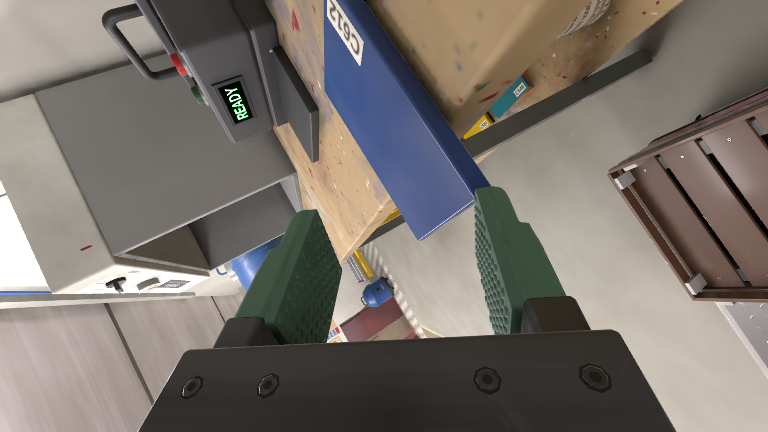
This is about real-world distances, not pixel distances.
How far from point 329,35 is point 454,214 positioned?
139 mm

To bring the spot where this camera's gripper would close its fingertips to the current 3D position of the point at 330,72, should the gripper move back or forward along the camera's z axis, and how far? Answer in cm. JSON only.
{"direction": "forward", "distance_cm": 9.6}

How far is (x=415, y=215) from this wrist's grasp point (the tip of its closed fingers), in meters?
0.087

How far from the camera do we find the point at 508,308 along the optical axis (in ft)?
0.254

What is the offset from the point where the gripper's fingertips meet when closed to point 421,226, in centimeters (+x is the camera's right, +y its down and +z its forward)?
(1.9, 0.0, 8.6)

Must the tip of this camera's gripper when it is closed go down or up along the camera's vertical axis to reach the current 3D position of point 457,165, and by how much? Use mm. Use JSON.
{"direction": "up", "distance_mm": 32}

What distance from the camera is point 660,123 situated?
0.825 m

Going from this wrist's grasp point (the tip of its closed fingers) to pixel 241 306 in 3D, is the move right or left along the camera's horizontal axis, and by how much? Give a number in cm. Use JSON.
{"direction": "left", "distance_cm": 4.9}

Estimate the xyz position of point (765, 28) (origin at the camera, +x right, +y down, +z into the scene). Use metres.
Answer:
(0.749, -0.368, 0.606)

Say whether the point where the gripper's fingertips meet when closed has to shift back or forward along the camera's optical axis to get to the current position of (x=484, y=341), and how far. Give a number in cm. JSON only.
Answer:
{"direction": "back", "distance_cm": 7.0}

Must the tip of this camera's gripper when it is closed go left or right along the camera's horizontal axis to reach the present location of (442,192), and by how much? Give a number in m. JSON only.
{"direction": "right", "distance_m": 0.025}

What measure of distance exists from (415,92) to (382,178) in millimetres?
92

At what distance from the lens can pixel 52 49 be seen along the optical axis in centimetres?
65.6

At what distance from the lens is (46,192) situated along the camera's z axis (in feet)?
2.127

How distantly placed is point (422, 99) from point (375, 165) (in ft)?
0.295

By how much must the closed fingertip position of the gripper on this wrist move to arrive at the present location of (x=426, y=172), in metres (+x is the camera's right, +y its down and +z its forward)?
(0.017, -0.032, 0.042)

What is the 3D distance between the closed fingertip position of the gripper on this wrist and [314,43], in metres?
0.211

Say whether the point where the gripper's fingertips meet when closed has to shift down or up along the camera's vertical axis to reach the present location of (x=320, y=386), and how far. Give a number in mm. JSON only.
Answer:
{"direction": "down", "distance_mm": 26}

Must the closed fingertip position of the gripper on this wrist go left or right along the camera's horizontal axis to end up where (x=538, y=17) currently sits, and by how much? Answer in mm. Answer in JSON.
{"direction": "right", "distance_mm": 43}

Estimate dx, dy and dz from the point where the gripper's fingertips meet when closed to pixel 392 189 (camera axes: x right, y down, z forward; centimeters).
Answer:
(-0.1, -2.8, 10.0)
